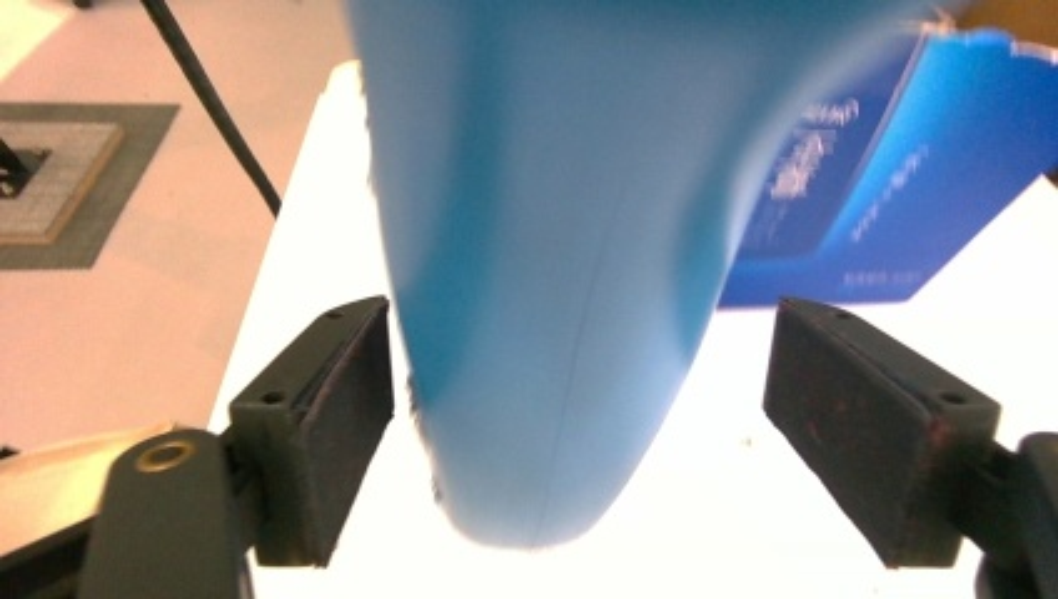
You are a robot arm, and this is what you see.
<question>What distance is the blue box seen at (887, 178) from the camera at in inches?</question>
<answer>9.2</answer>
